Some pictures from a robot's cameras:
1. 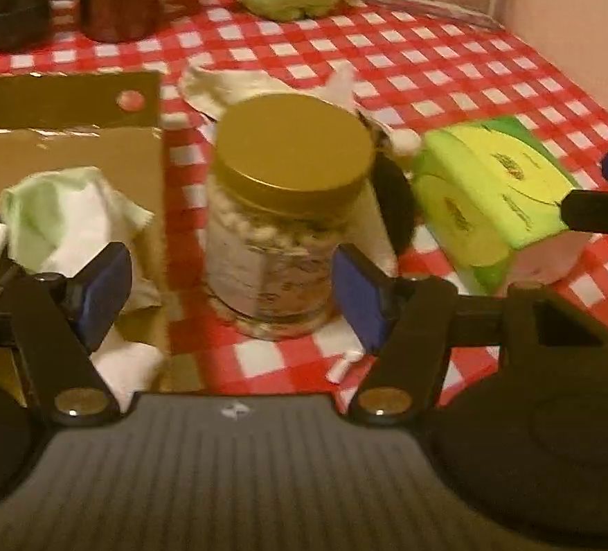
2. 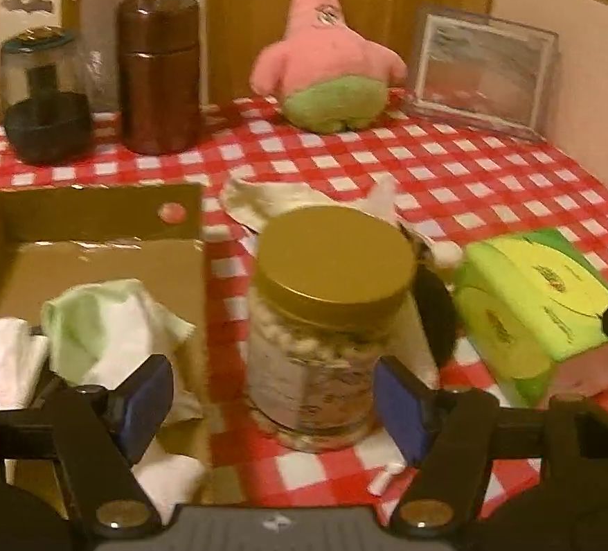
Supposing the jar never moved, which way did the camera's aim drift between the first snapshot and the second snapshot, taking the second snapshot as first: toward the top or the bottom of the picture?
the bottom

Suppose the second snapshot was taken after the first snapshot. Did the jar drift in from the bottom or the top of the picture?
the top

